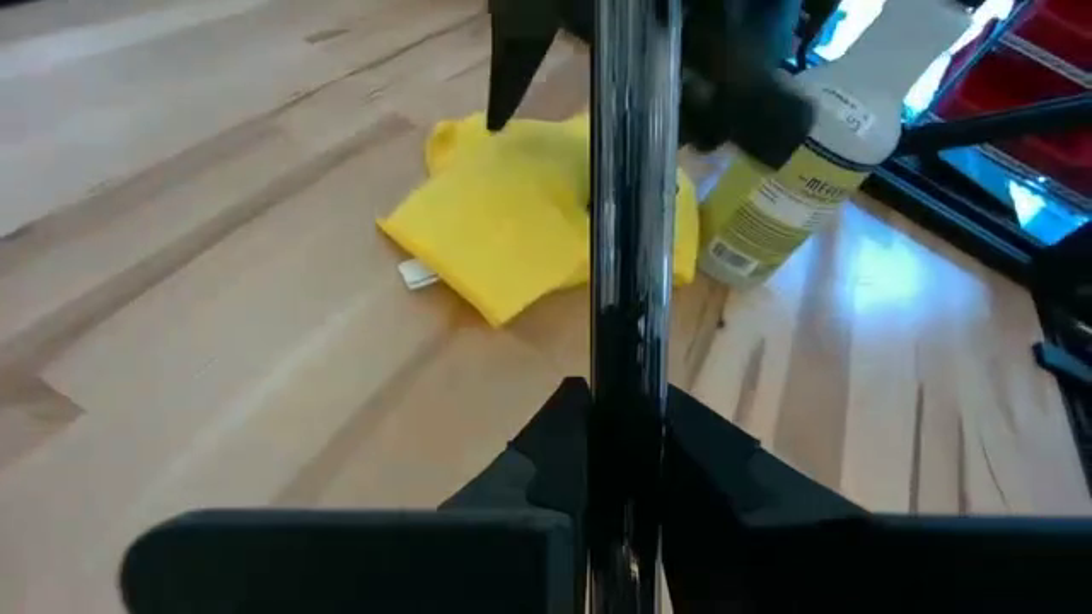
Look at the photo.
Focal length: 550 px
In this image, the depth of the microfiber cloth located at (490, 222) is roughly 297 mm.
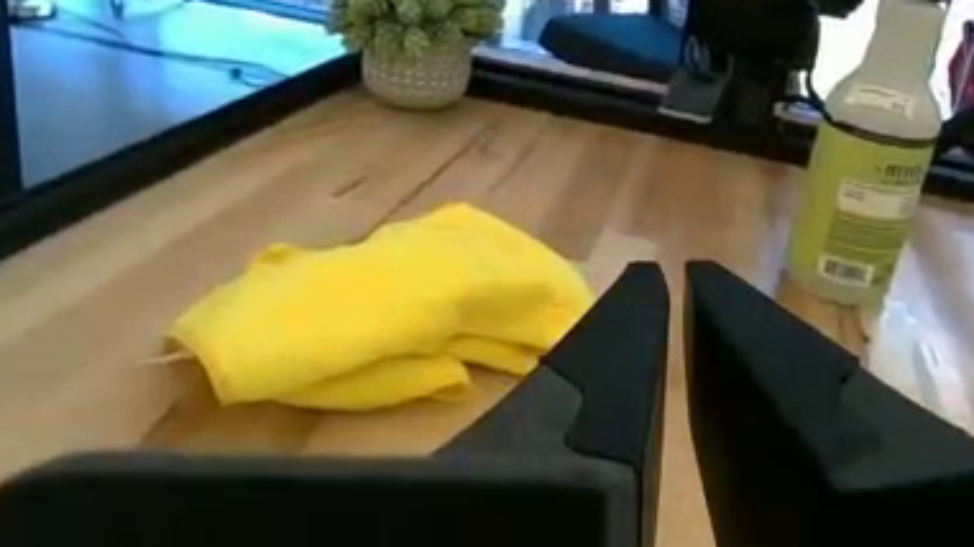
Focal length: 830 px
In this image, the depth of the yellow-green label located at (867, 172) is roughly 473 mm.
